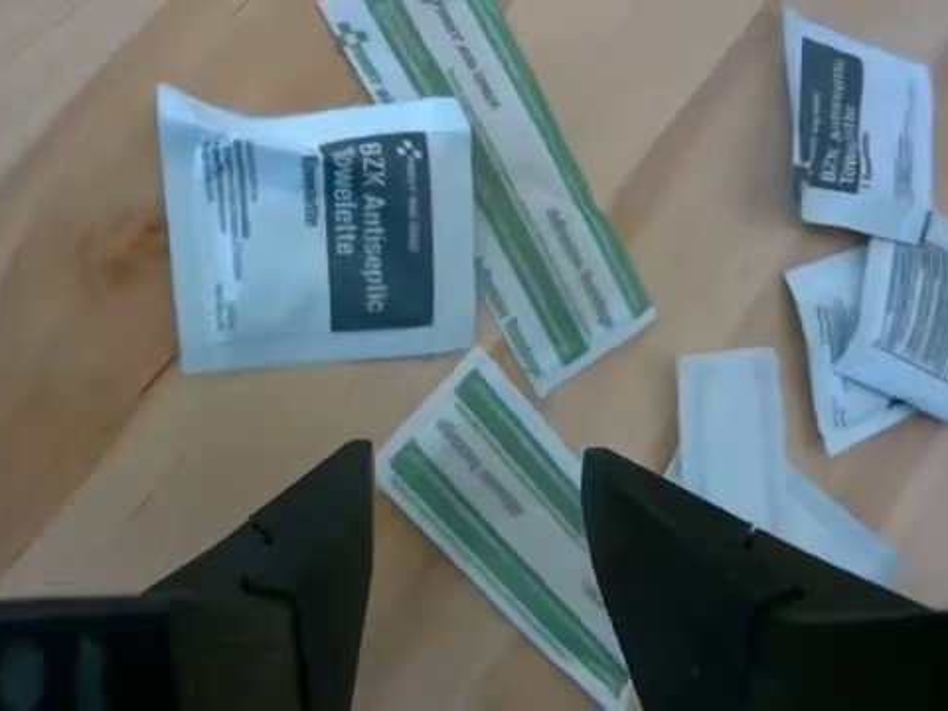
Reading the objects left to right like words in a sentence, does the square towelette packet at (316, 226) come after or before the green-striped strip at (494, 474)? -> before
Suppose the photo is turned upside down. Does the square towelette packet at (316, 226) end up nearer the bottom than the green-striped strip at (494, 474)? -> yes
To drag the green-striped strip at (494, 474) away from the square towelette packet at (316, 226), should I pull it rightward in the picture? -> yes
